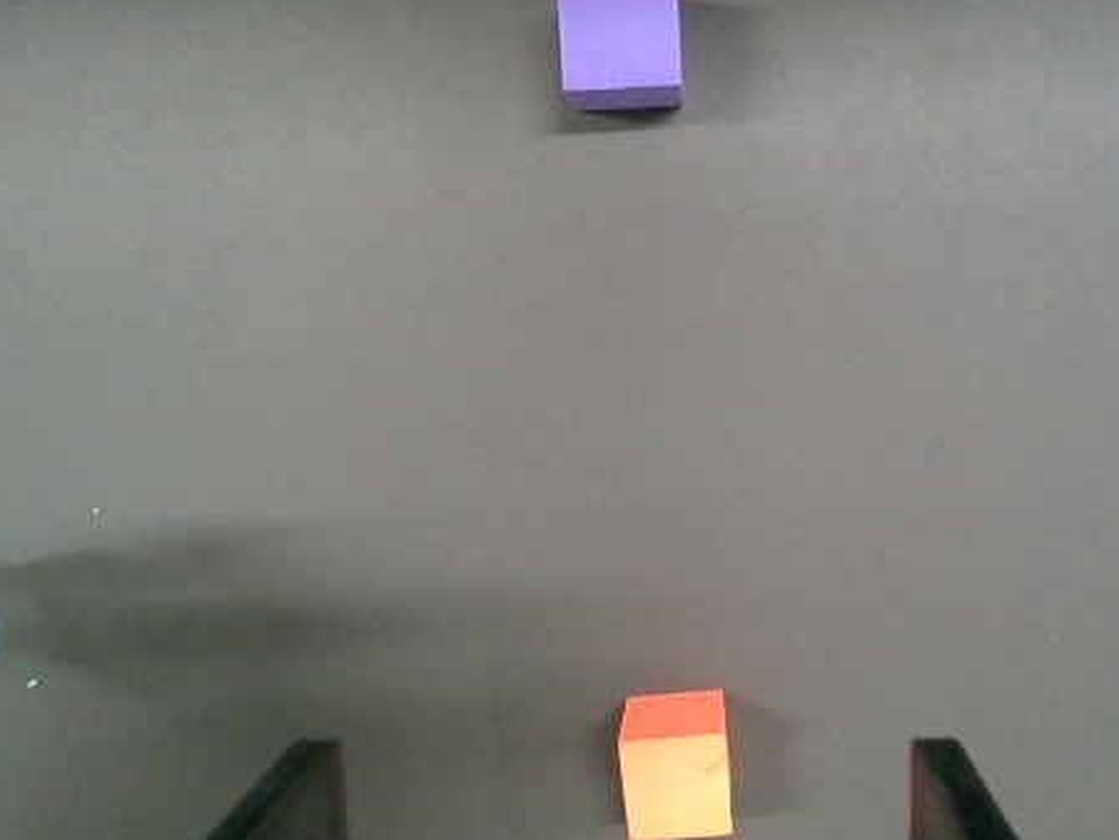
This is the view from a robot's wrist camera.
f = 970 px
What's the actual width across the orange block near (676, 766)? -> 6.6 cm
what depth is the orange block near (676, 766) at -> 55.2 cm
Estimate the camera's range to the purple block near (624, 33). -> 48.9 cm
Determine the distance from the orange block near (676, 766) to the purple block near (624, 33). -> 40.0 cm
